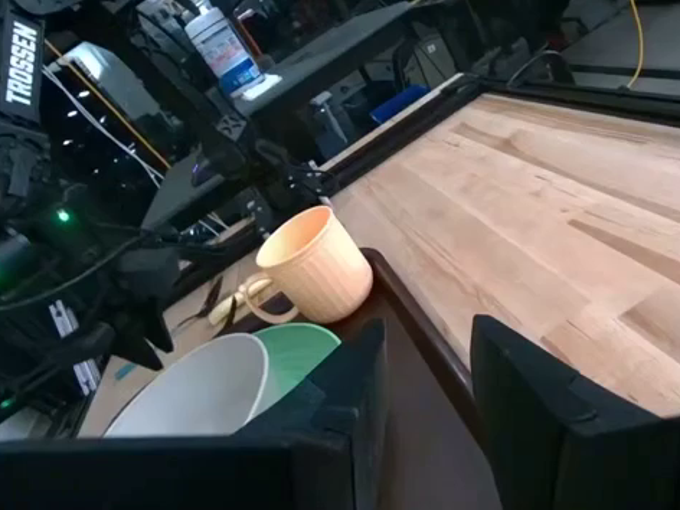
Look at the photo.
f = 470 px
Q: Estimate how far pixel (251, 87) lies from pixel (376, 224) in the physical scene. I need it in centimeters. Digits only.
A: 83.7
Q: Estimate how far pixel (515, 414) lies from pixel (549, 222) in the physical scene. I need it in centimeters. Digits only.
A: 36.3
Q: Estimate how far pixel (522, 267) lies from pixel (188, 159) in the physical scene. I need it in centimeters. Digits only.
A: 135.9
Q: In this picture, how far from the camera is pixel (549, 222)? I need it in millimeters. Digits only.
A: 396
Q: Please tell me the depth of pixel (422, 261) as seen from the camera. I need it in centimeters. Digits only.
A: 46.5
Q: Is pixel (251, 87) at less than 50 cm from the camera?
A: no
